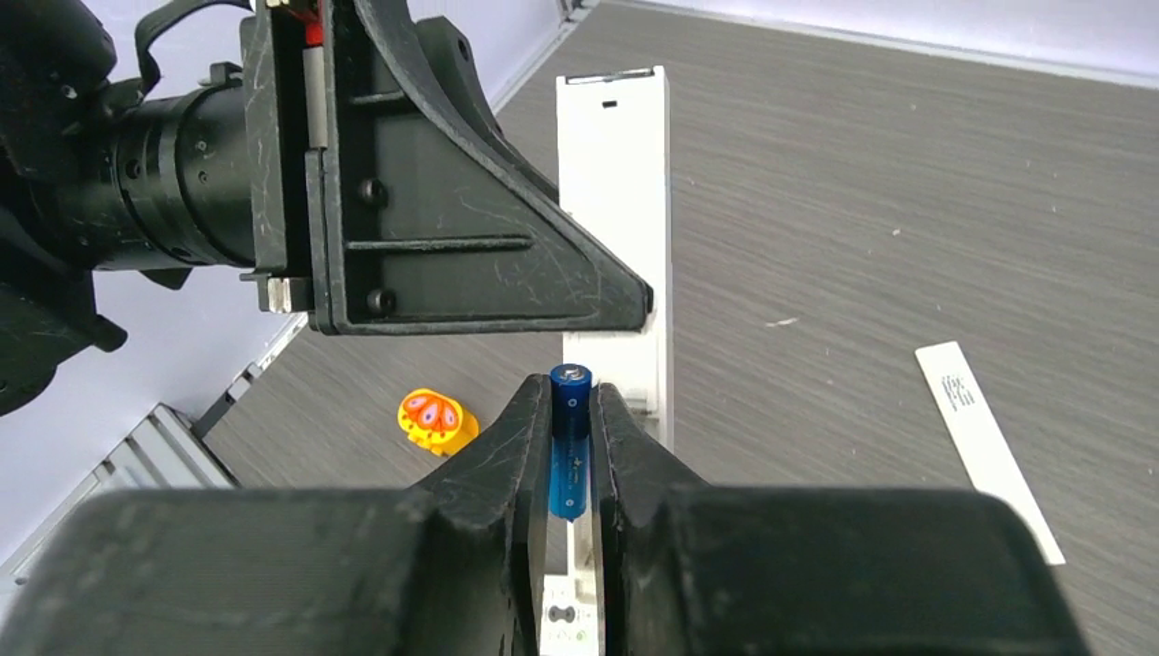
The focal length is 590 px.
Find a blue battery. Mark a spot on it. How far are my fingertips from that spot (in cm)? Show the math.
Where the fingertips would meet: pixel (570, 397), depth ~ 14.9 cm
Blue battery: pixel (569, 375), depth ~ 14.1 cm
Ahead = object depth - fingertip depth = 14.1 - 14.9 = -0.8 cm
Right of the fingertips ~ 0.0 cm
Down from the fingertips ~ -0.6 cm
Straight-line distance = sqrt(ahead**2 + right**2 + down**2) = sqrt((-0.8)**2 + 0.0**2 + (-0.6)**2) = 1.0 cm
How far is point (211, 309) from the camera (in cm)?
63.4
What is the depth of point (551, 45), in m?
0.779
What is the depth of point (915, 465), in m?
0.393
